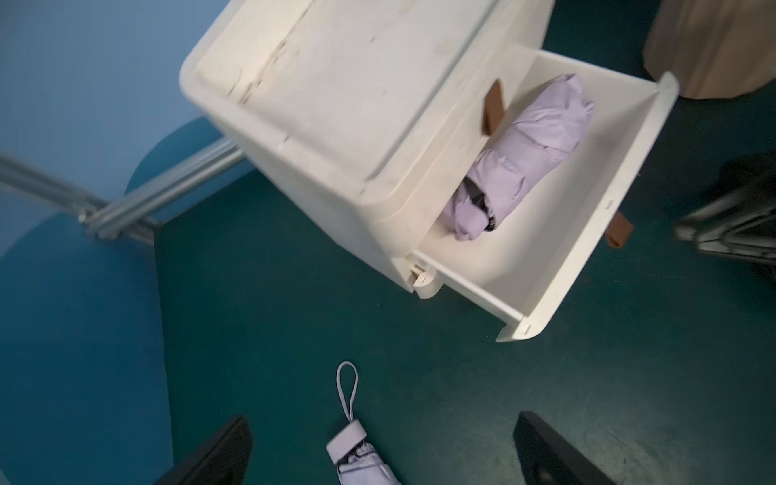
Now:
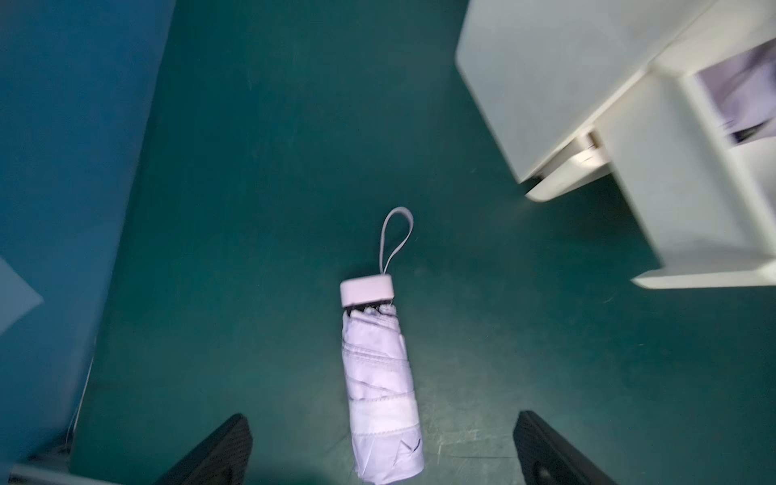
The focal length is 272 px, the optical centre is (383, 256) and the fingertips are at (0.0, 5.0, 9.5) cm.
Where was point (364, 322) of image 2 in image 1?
[350, 471]
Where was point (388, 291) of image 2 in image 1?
[360, 434]
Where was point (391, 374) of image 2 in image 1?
out of view
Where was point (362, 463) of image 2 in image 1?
out of view
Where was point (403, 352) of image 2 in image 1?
[389, 477]
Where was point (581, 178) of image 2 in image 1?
[434, 286]
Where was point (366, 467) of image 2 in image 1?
out of view
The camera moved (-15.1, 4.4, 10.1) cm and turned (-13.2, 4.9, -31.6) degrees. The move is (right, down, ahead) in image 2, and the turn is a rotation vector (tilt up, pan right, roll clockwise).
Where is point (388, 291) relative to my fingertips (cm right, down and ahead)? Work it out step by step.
In image 1: (360, 434)
Lens distortion: small
With the camera's turn undone = (360, 434) rotated by (13.2, -4.9, 31.6) degrees = (274, 321)
Disparity in x = 274 - 388 = -114 px
Pixels from centre = 274 - 383 = -109 px
Depth = (focal length * move right - pixels from centre * move ahead) / disparity = (272 * (-15.1) - (-109) * 10.1) / (-114) = (-4107.2 - (-1100.9)) / (-114) = -3006.3 / (-114) = 26.4 cm
Right of the camera ≈ 0.5 cm
Down from the camera ≈ 3.2 cm
Offset = (right, down, depth) - fingertips = (0.5, 3.2, 26.4) - (0.0, 5.0, 9.5) = (0.5, -1.8, 16.9) cm
Would the fingertips close on that exact spot? no
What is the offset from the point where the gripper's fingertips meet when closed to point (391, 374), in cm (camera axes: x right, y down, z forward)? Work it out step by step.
In image 1: out of view, so can't triangulate
Estimated depth ≈ 25.1 cm
Right of the camera ≈ 0.7 cm
Down from the camera ≈ 10.1 cm
Offset = (right, down, depth) - fingertips = (0.7, 10.1, 25.1) - (0.0, 5.0, 9.5) = (0.7, 5.1, 15.6) cm
Would the fingertips close on that exact spot? no
